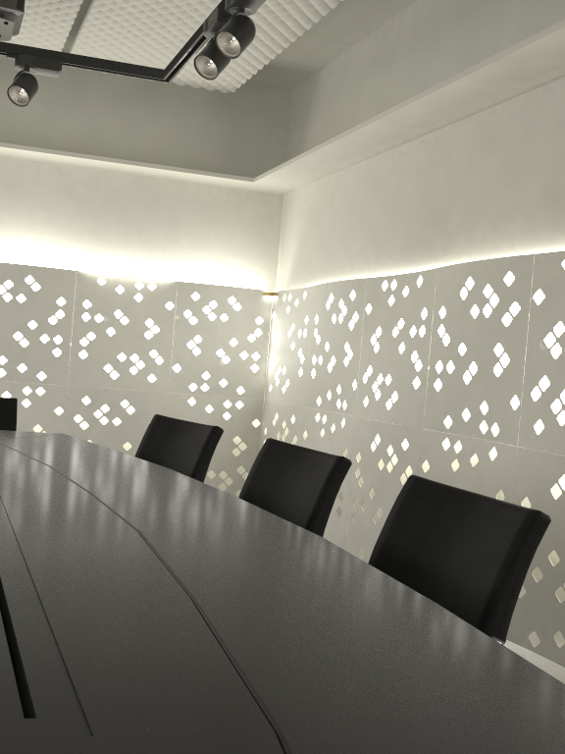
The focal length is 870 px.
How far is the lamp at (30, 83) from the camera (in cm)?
334.8
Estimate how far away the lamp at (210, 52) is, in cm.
281.1
